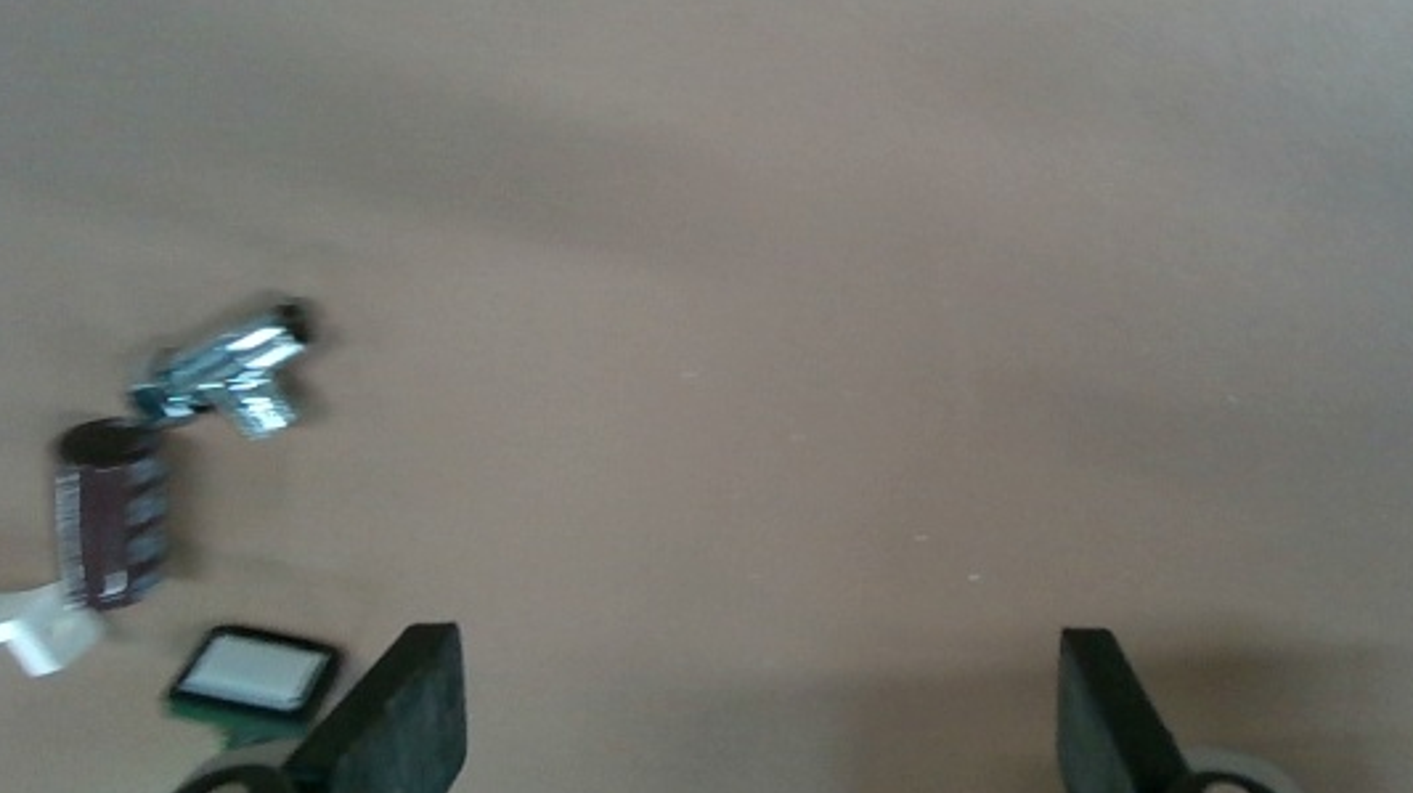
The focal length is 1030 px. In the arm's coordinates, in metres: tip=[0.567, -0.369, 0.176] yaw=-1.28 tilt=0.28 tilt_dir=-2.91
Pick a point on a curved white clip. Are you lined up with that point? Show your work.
Curved white clip: at (49, 632)
Where the gripper would land: (800, 295)
Error right in the image ≈ -0.273 m
Error up in the image ≈ -0.122 m
Image right, in the arm's axes = (cos(yaw), sin(yaw)) = (cos(-1.28), sin(-1.28)) = (0.287, -0.958)
Image up, in the arm's axes = (-sin(yaw), cos(yaw)) = (0.958, 0.287)
Move = error right · image right + error up · image up = -0.273 · (0.287, -0.958) + (-0.122) · (0.958, 0.287) = (-0.195, 0.227) m
Goal = tip + move = (0.567, -0.369) + (-0.195, 0.227) = (0.372, -0.142) m
Length of the move = √((-0.195)² + 0.227²) = 0.299 m
Lined up (within 0.02 m)? 0.299 ≥ 0.02, so no
